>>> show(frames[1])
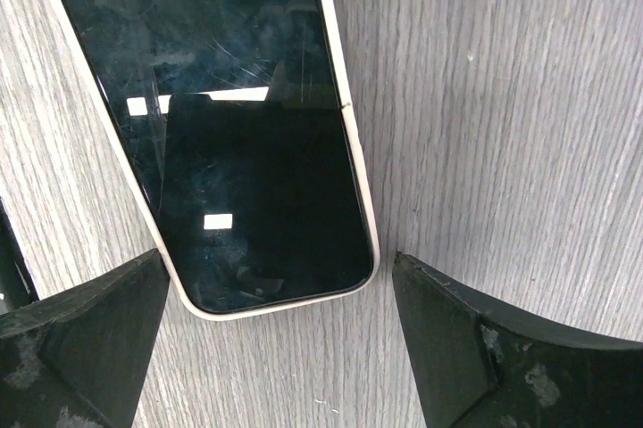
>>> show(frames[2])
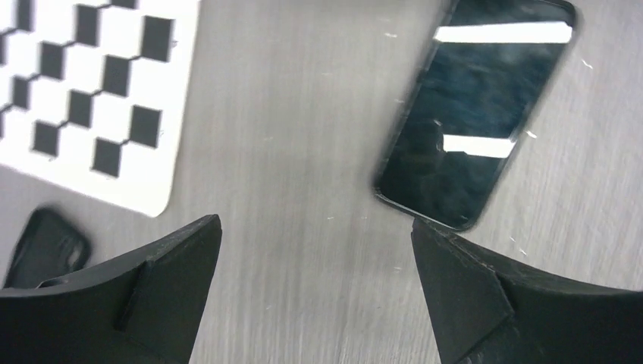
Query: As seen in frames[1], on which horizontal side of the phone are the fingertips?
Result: right
